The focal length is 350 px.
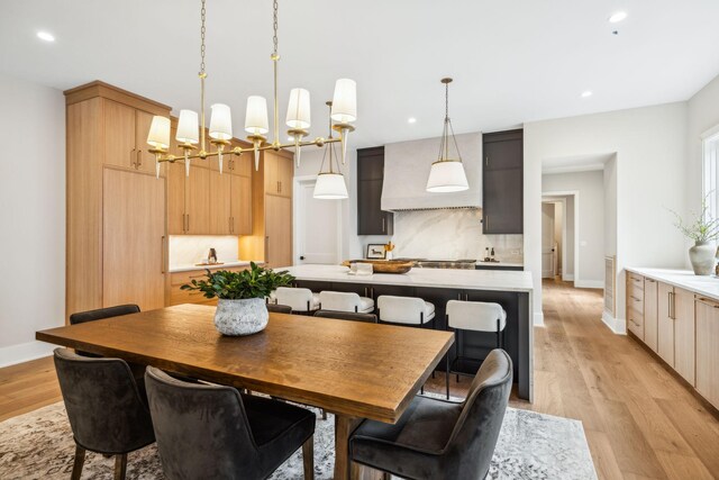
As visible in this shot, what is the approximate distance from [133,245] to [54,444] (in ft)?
7.31

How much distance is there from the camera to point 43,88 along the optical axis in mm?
3623

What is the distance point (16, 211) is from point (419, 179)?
4.81 meters

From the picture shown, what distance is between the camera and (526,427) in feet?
7.44

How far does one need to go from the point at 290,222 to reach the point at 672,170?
5.54 meters

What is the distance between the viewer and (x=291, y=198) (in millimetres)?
6562

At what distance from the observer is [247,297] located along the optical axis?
1.76 meters

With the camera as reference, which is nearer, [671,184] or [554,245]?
[671,184]

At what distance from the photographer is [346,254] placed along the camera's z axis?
613cm

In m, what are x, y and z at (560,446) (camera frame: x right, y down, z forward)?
(1.17, 1.21, 2.05)

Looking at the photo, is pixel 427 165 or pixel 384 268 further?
pixel 427 165

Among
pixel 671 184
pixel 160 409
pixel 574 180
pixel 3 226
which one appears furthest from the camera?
pixel 574 180

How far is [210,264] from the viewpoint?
503 cm

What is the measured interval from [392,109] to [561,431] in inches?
143

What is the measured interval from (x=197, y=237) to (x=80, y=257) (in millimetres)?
1719

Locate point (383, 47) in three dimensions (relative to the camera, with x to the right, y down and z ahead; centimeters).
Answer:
(20, -160, 294)

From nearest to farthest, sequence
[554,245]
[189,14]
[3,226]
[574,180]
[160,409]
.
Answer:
[160,409]
[189,14]
[3,226]
[574,180]
[554,245]

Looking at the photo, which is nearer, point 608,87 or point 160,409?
point 160,409

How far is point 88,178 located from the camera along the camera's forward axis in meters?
3.63

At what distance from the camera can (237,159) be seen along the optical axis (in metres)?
5.65

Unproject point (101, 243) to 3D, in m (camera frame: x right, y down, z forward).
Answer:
(-2.62, 0.03, 3.58)

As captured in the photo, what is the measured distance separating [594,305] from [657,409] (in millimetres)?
4119

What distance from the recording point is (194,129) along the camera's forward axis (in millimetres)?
2377
